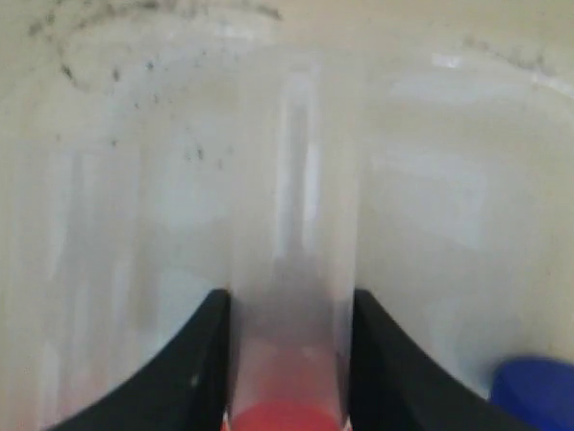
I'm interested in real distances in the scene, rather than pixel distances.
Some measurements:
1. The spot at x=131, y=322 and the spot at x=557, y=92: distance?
12.2 centimeters.
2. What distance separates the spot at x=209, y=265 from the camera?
12.6 centimeters.
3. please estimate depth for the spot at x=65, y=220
12.4 centimeters.
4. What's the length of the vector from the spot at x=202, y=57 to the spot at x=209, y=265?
5.3 centimeters.
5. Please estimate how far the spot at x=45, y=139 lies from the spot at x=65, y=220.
2.1 centimeters.
